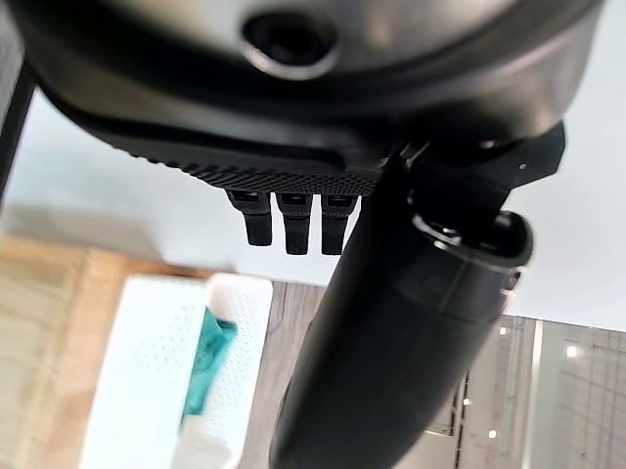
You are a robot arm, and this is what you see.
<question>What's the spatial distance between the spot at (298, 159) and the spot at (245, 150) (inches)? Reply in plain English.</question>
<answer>Around 0.4 in, point to point.</answer>
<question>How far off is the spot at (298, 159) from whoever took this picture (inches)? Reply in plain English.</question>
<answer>Its depth is about 2.5 in.</answer>
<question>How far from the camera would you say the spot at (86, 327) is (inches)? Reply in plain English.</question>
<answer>I'd say 15.9 in.</answer>
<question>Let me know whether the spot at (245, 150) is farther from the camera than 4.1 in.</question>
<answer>no</answer>
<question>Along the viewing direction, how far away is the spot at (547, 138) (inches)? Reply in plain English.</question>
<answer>Depth: 2.4 in.</answer>
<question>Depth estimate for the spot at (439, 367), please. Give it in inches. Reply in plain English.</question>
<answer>The spot at (439, 367) sits about 2.5 in away.</answer>
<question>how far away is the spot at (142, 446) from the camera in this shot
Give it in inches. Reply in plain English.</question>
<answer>Its depth is about 17.3 in.</answer>
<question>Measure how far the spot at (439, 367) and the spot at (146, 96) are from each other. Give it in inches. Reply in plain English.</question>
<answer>3.0 in</answer>
